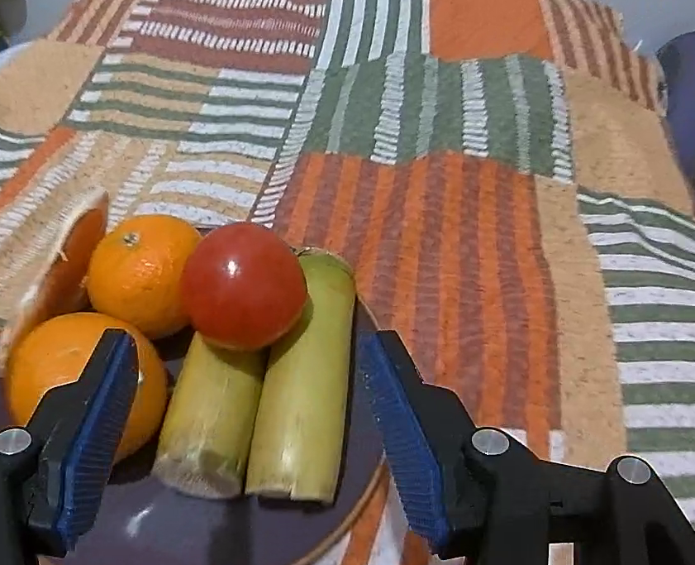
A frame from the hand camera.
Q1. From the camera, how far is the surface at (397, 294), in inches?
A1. 10.6 in

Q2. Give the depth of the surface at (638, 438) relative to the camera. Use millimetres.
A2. 213 mm

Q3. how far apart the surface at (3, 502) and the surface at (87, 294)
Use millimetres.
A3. 199 mm

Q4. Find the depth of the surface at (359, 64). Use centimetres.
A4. 40.8 cm

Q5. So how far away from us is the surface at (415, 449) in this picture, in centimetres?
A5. 8.9 cm

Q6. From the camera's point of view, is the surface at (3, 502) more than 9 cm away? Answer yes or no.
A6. no

